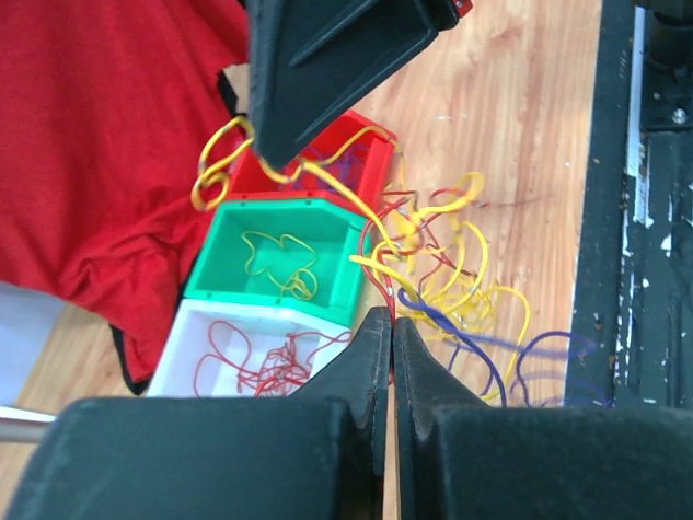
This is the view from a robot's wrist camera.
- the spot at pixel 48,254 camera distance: 63.1 centimeters
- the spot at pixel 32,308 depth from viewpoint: 70.7 centimeters
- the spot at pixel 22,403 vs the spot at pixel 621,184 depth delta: 23.1 centimeters
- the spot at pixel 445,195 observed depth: 53.3 centimeters
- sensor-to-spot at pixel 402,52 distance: 17.4 centimeters
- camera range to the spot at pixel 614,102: 49.3 centimeters
